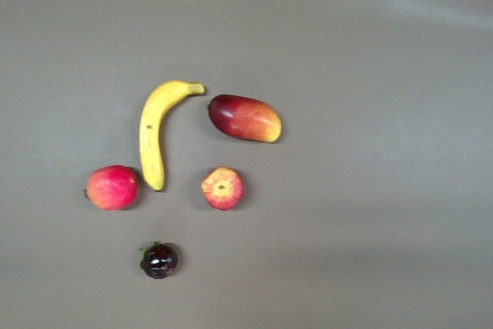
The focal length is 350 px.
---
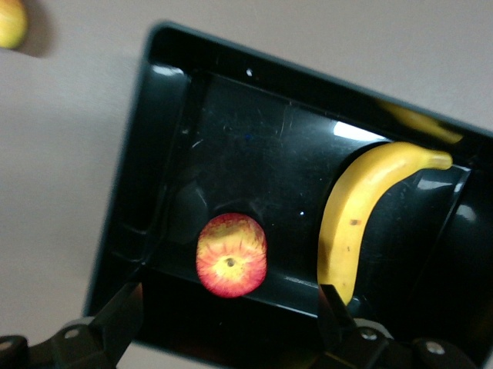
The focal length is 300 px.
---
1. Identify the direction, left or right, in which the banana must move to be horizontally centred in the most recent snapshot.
Left.
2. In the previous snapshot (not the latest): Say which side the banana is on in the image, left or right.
Left.
